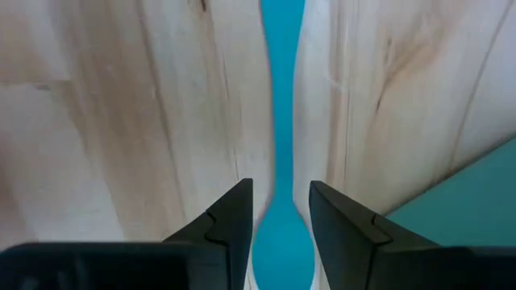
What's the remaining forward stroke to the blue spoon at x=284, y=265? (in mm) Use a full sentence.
To be level with the blue spoon at x=284, y=265, the gripper must still advance 29 mm.

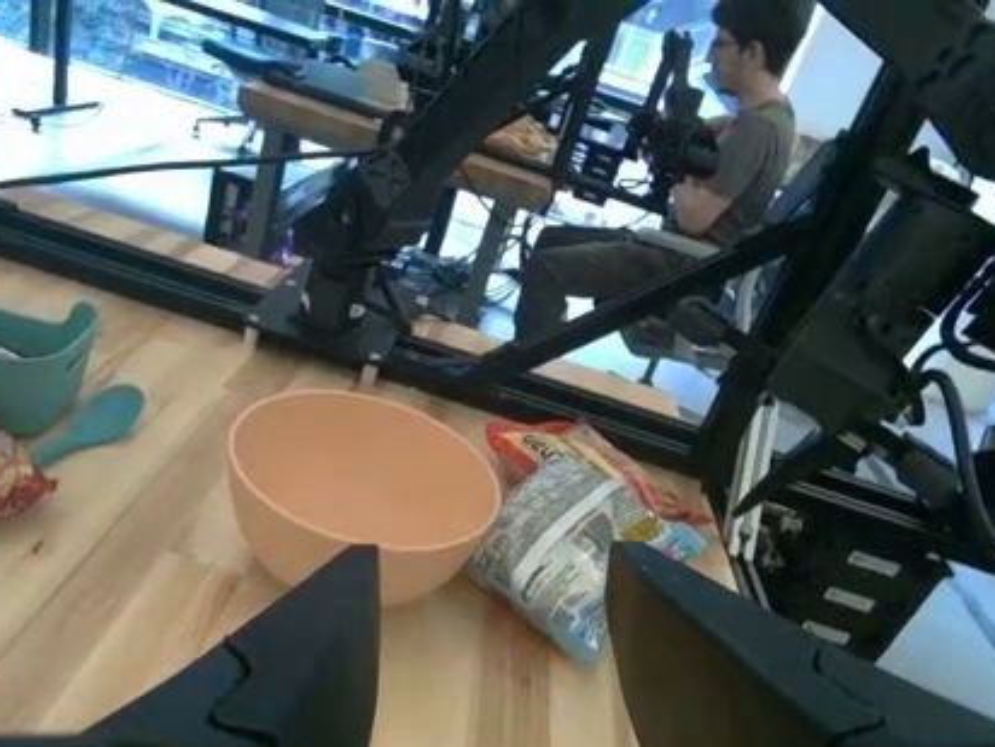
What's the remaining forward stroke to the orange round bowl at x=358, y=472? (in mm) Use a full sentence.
To be level with the orange round bowl at x=358, y=472, the gripper must still advance 353 mm.

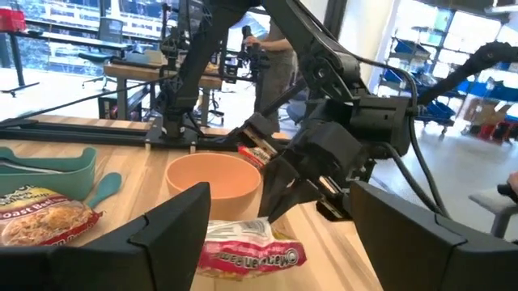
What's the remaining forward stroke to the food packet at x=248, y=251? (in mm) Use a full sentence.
To be level with the food packet at x=248, y=251, the gripper must still advance 94 mm.

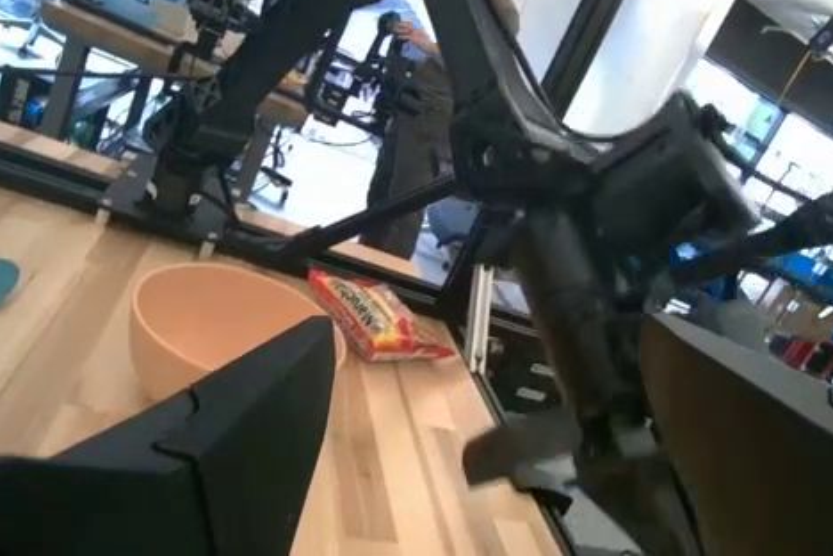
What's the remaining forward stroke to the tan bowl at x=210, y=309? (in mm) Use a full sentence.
To be level with the tan bowl at x=210, y=309, the gripper must still advance 307 mm.

